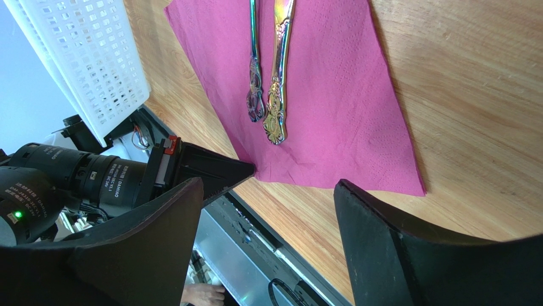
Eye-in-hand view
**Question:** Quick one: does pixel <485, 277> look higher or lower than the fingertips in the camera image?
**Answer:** lower

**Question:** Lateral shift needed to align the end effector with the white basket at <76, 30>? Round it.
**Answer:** left 22 centimetres

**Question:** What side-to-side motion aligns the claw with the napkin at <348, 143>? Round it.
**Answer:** right 5 centimetres

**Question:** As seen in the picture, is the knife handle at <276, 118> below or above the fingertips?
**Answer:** above

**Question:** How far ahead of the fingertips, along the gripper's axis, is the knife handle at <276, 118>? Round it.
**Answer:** 8 centimetres

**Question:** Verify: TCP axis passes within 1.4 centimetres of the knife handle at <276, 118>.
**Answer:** no

